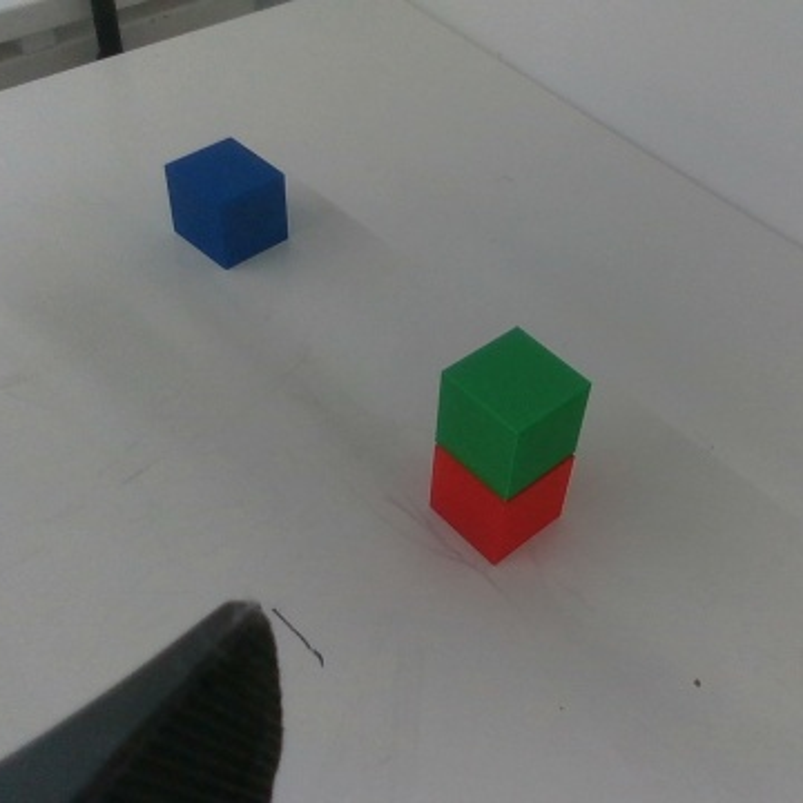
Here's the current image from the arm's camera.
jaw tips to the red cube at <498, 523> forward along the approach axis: 13.2 inches
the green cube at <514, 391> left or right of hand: Left
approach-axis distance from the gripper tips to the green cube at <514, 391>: 12.8 inches
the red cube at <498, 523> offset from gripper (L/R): Left 0.9 inches
